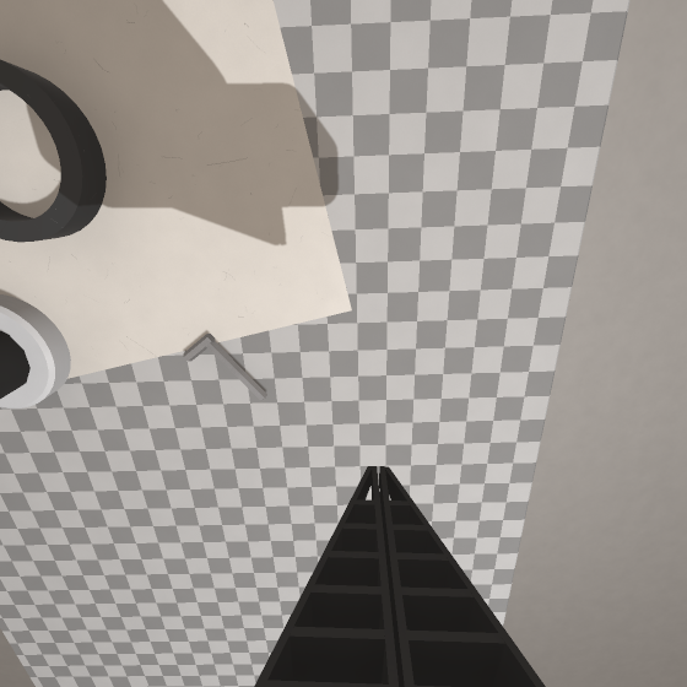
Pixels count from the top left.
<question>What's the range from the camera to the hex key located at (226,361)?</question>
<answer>28.6 centimeters.</answer>
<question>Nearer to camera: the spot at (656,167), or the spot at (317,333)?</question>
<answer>The spot at (317,333).</answer>
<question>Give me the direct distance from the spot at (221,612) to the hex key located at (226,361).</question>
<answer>31.9 centimeters.</answer>
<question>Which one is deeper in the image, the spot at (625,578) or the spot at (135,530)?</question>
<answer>The spot at (625,578).</answer>
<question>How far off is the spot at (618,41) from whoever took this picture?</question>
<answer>21.5 centimeters.</answer>
